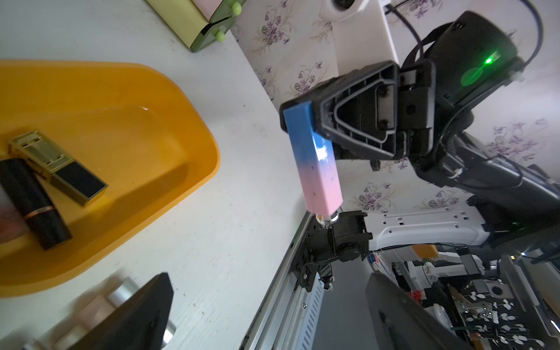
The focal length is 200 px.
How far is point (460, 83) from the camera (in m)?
0.175
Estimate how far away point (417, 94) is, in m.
0.142
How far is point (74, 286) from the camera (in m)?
0.181
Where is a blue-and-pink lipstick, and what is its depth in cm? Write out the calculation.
Pixel: (315, 163)
Edges: (301, 103), (330, 218)
Apparent span = sqrt((330 - 301)**2 + (218 - 103)**2) = 119 px
True span ~ 7.1 cm
Depth = focal length * true span / apparent span = 200 * 7.1 / 119 = 11.9 cm
